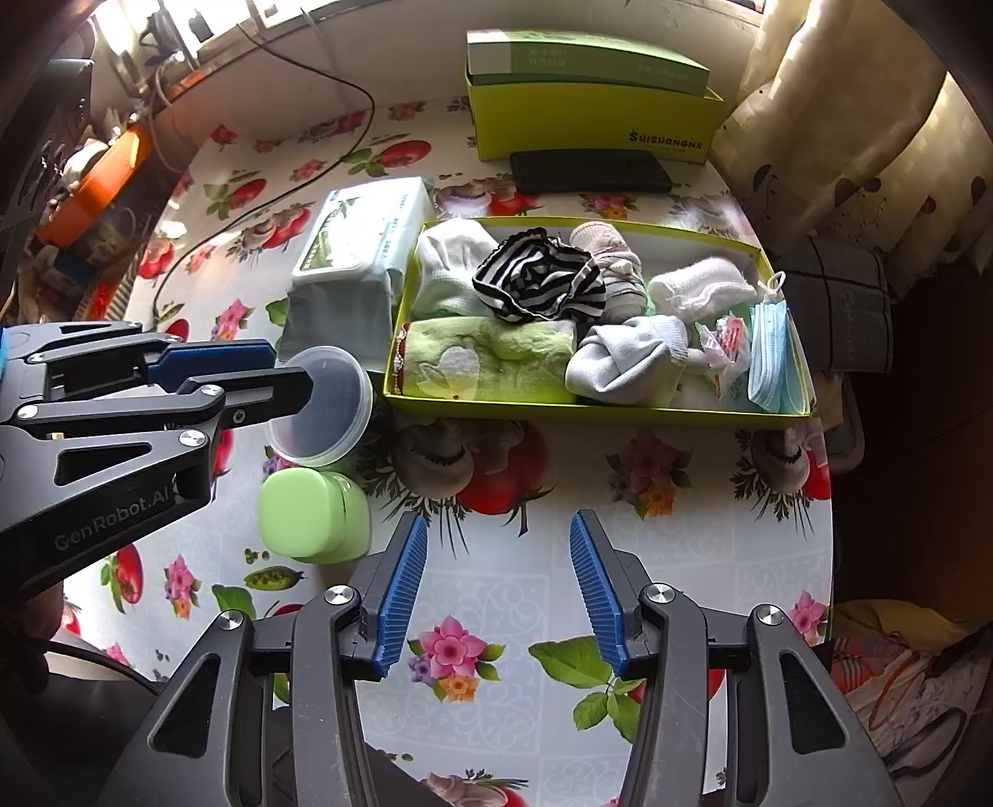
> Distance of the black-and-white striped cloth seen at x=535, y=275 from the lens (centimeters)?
approximately 23 centimeters
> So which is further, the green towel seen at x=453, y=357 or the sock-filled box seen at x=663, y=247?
the sock-filled box
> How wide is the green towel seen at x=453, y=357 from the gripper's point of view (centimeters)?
approximately 5 centimeters
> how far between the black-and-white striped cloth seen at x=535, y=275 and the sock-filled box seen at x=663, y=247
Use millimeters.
approximately 126 millimeters
